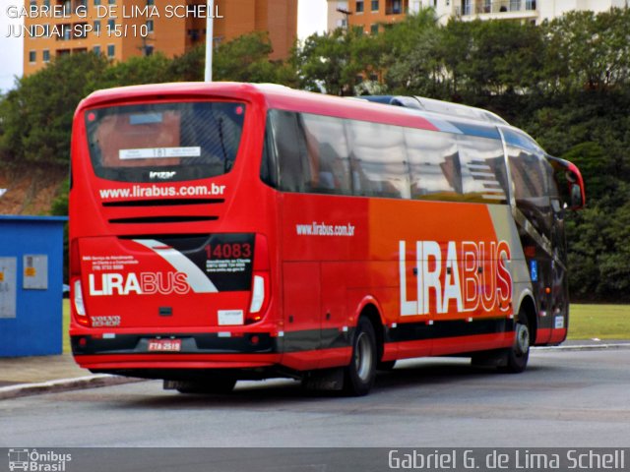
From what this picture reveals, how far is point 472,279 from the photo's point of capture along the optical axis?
21.6 metres

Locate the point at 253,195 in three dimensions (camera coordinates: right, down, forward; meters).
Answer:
(-0.69, -0.46, 16.41)

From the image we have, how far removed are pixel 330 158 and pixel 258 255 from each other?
6.66ft

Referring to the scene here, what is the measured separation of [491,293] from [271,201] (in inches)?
266

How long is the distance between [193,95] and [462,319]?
20.8ft

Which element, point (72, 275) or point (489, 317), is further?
point (489, 317)

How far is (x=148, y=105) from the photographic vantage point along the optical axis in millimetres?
16938

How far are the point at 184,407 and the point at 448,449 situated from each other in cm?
554

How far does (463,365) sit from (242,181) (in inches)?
384

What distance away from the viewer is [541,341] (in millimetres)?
24000

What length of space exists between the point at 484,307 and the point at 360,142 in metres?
4.52

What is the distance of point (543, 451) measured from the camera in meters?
11.8

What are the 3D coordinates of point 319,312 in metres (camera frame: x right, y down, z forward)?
(0.05, 0.91, 17.39)

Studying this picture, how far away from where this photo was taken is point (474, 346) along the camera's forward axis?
71.0 ft

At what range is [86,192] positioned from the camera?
17.2 m

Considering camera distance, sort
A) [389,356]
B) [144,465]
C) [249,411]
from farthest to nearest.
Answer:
[389,356]
[249,411]
[144,465]

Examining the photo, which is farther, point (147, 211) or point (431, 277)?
point (431, 277)

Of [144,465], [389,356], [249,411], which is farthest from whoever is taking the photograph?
[389,356]

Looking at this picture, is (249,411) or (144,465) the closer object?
(144,465)

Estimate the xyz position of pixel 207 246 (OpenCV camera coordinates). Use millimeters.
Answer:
(-1218, 117, 16547)

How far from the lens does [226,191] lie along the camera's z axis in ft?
54.1

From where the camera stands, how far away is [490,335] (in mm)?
22141

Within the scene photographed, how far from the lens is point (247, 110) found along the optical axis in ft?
54.2
